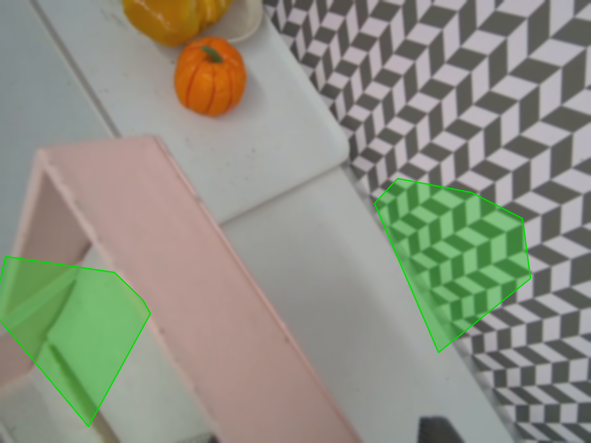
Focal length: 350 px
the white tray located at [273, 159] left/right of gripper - left
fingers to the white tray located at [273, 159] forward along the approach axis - 0.354 m
